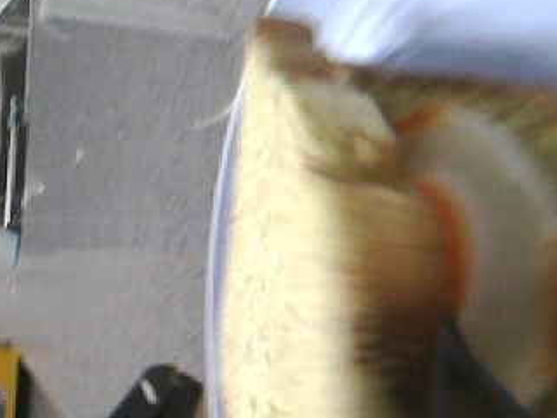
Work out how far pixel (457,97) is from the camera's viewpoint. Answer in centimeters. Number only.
19

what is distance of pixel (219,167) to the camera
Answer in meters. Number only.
0.38

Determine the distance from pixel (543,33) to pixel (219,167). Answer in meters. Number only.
0.21

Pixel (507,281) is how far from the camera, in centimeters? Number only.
16

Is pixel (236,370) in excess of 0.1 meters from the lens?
yes

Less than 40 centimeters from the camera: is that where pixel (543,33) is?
yes

